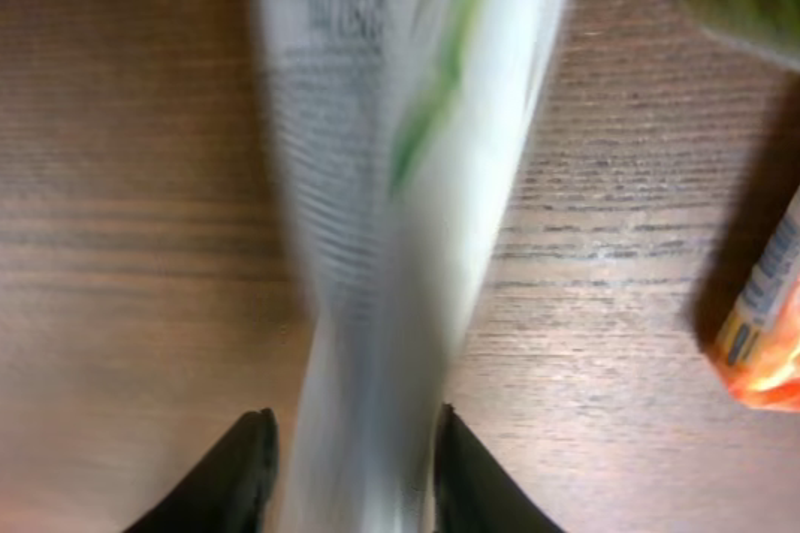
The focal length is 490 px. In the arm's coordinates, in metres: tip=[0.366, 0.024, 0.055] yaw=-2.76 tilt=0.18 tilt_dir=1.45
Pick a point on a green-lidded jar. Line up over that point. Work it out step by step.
Green-lidded jar: at (772, 23)
Where the gripper would land: (358, 277)
Gap right in the image: about 0.084 m
Gap up in the image: about 0.068 m
Image right, in the arm's axes = (cos(yaw), sin(yaw)) = (cos(-2.76), sin(-2.76)) = (-0.928, -0.372)
Image up, in the arm's axes = (-sin(yaw), cos(yaw)) = (0.372, -0.928)
Move = gap right * image right + gap up * image up = 0.084 * (-0.928, -0.372) + 0.068 * (0.372, -0.928) = (-0.053, -0.094) m
New position = tip + move = (0.366, 0.024) + (-0.053, -0.094) = (0.313, -0.070) m
Distance to move = sqrt((-0.053)^2 + (-0.094)^2) = 0.108 m
Already lined up (within 0.02 m)? 0.108 >= 0.02, so no
